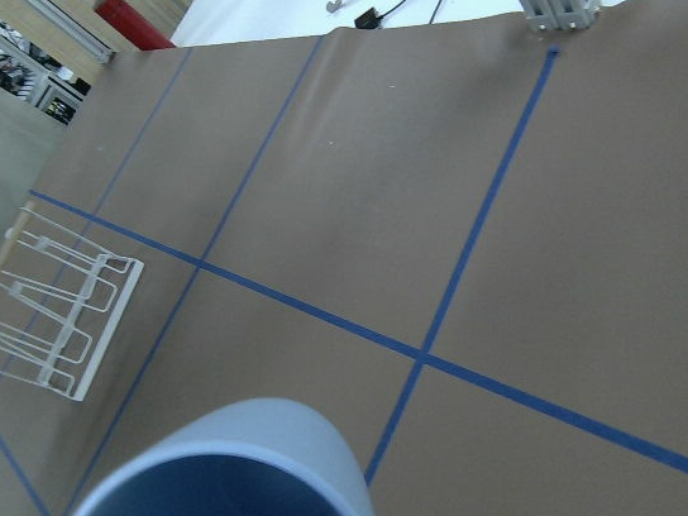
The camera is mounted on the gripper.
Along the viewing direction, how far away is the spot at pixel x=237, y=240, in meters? 0.799 meters
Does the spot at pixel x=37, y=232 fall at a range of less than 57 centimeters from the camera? No
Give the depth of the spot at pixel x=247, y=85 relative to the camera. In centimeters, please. 97.5 centimeters
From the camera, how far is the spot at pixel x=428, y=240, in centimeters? 60.4 centimeters
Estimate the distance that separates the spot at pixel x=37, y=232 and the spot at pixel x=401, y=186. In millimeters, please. 934 millimeters
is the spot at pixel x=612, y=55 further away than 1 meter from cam No
